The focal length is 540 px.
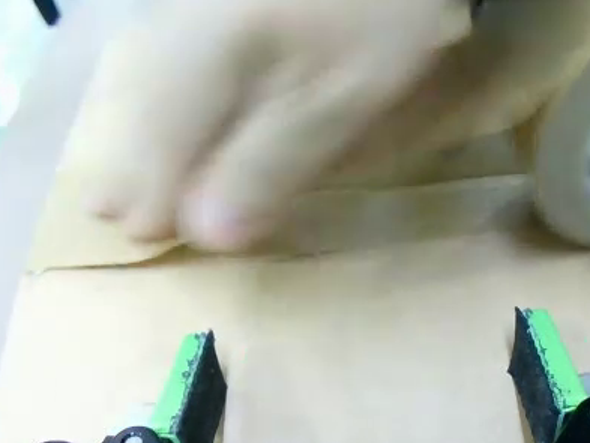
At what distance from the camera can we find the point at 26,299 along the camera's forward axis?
0.178 metres

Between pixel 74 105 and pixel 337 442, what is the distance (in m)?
0.373

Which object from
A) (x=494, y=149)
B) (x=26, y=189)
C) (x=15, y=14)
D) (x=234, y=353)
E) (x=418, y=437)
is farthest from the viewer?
(x=15, y=14)

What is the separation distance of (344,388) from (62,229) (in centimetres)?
12.3

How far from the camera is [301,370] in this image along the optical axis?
14.7 cm

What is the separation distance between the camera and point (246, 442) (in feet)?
0.449

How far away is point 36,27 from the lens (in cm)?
62.5

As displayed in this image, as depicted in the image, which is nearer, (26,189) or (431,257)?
(431,257)

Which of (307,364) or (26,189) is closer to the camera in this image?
(307,364)

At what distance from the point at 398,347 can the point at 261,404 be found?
0.133ft

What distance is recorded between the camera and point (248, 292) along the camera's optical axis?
0.166 meters

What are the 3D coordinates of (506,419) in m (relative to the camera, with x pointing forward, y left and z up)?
(0.127, -0.054, -0.052)

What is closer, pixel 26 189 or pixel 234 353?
pixel 234 353

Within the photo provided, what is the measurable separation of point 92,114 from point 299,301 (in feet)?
0.470

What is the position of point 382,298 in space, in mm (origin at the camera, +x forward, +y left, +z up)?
(156, -25, -22)

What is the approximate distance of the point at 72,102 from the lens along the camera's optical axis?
41.9 centimetres

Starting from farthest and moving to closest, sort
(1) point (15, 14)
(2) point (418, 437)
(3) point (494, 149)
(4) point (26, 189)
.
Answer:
(1) point (15, 14), (4) point (26, 189), (3) point (494, 149), (2) point (418, 437)

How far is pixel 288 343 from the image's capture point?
0.153 metres

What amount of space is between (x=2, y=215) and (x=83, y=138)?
18.3 cm

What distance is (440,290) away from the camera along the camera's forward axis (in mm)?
153

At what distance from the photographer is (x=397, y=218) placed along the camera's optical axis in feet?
0.604

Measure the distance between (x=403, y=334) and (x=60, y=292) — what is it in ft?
0.382

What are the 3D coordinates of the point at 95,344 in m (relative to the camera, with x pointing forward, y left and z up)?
(0.163, 0.064, -0.039)
